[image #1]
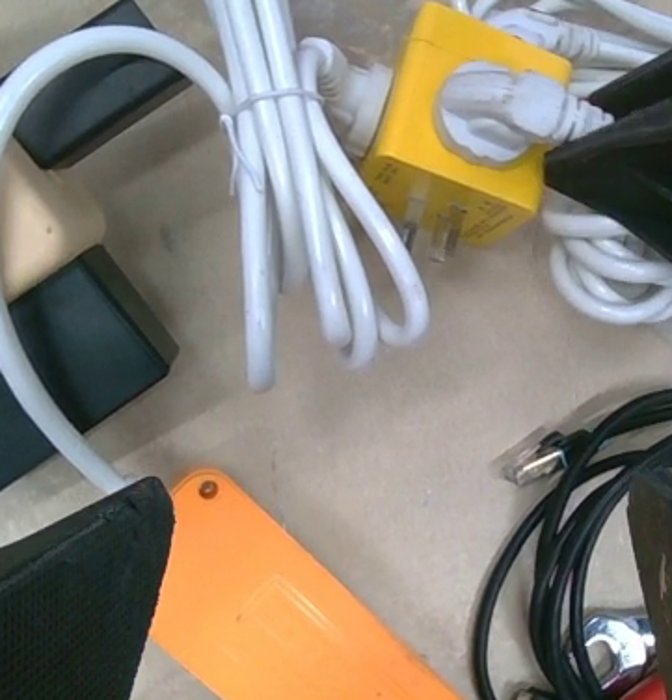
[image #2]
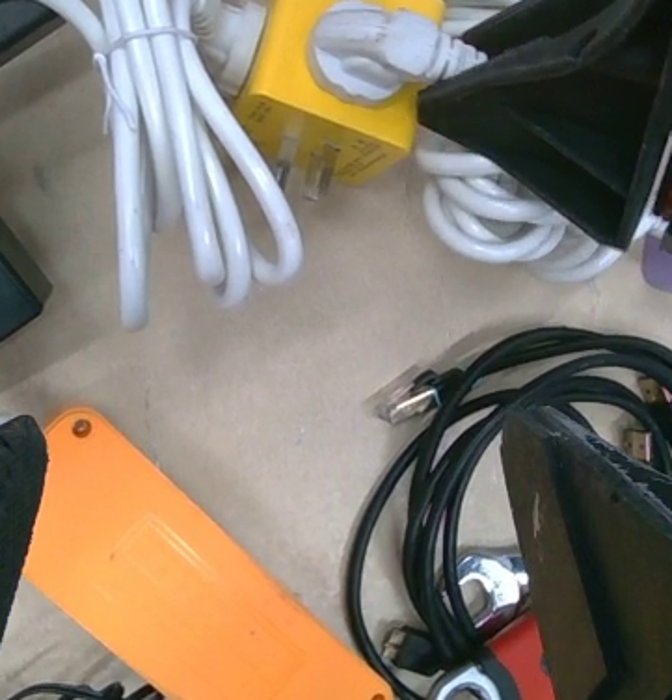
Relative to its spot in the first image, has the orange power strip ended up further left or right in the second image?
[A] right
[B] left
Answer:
B
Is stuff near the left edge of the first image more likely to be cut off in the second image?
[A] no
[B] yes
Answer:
B
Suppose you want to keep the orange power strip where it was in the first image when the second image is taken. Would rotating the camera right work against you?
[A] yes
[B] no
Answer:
A
